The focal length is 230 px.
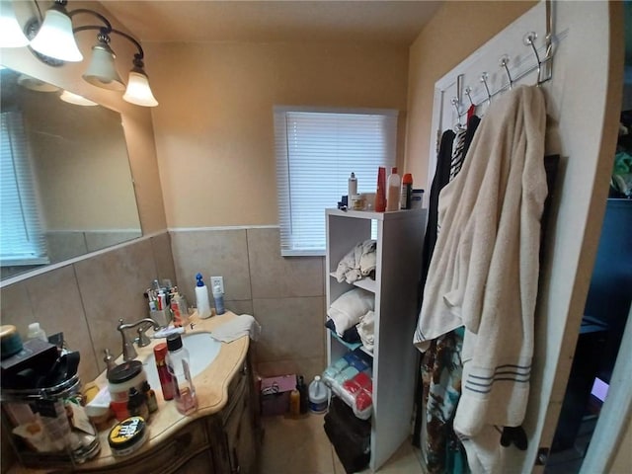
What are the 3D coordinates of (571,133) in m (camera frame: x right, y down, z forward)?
(0.60, -0.24, 0.54)

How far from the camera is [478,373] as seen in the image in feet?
2.02

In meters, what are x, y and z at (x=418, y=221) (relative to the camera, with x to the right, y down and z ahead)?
(0.48, -0.07, 1.08)

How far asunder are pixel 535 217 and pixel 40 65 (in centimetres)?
150

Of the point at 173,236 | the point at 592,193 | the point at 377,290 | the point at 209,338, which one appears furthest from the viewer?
the point at 173,236

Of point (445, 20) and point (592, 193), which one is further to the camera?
point (445, 20)

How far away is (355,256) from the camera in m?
1.19

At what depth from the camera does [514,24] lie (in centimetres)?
70

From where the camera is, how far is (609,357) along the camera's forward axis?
880 millimetres

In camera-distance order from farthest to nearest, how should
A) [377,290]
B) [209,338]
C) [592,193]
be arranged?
[209,338], [377,290], [592,193]

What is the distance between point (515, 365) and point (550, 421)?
0.18 meters

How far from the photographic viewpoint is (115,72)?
2.88ft

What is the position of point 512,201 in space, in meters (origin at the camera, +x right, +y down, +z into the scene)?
(0.49, -0.09, 0.58)

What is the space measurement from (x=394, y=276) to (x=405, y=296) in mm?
151

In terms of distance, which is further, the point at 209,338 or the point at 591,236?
the point at 209,338

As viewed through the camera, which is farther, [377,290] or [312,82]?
[312,82]

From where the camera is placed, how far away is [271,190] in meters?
1.44

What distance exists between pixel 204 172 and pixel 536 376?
65.2 inches

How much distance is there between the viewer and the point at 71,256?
2.66 ft

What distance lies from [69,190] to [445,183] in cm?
138

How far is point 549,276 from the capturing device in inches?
23.5

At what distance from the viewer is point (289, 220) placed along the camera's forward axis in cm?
147

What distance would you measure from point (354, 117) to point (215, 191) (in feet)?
3.11
